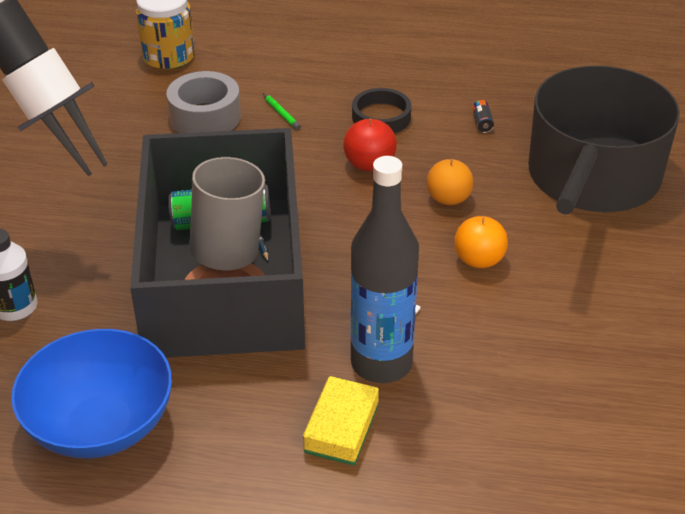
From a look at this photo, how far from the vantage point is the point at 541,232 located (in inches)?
62.70

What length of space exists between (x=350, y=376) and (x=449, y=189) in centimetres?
33.9

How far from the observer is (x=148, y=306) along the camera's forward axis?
1.360 metres

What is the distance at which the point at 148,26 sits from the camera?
72.47 inches

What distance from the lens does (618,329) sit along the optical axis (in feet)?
4.774

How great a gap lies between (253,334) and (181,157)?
1.013ft

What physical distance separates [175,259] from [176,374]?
8.10 inches

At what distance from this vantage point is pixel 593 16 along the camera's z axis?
2017mm

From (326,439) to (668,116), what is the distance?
72.7 cm

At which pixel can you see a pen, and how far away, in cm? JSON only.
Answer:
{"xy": [282, 112], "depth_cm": 178.9}

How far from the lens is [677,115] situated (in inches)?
62.99

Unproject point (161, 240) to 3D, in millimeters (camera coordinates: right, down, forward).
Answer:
(-247, -23, 1578)

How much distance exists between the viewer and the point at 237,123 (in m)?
1.782

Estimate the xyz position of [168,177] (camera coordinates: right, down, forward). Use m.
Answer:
(-0.241, -0.110, 1.600)

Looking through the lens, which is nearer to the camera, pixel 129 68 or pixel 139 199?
pixel 139 199

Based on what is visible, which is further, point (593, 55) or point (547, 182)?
point (593, 55)

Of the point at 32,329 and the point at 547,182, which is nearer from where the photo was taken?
the point at 32,329

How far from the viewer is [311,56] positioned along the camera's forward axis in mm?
1925
